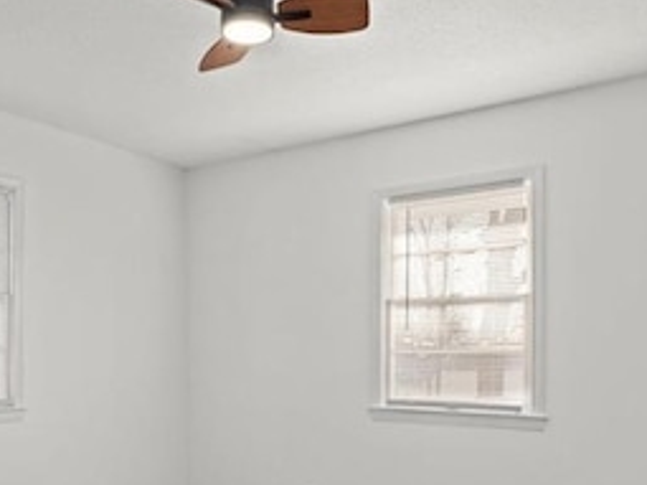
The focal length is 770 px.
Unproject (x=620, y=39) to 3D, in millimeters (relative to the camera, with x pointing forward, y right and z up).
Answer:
(3457, 1232, 823)

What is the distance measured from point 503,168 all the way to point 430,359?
1.11 metres

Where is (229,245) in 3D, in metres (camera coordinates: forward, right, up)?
(5.19, -0.65, -0.04)

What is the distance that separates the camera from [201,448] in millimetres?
5150

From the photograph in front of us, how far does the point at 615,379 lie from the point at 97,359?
296cm

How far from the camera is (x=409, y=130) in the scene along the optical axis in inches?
180

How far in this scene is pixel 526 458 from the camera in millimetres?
3924

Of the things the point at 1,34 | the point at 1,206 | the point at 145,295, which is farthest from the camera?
the point at 145,295

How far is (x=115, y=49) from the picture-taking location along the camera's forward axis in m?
3.43

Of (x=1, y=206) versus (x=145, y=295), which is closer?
(x=1, y=206)

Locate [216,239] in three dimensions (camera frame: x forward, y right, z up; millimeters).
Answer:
(5259, -741, -2)

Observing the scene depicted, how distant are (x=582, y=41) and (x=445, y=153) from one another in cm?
110

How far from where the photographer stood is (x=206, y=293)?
5.27 metres

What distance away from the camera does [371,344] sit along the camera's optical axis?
178 inches

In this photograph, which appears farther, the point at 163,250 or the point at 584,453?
the point at 163,250

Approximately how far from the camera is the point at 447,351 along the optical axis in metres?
4.34

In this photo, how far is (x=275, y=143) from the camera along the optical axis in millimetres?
4915

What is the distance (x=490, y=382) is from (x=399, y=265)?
0.87m

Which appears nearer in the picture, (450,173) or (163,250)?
(450,173)

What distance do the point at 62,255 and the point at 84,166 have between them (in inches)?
23.2

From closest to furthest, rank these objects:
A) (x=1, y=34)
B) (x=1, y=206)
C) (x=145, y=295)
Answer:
(x=1, y=34), (x=1, y=206), (x=145, y=295)

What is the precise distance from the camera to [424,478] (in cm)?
422

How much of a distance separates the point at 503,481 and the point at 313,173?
2.17 meters
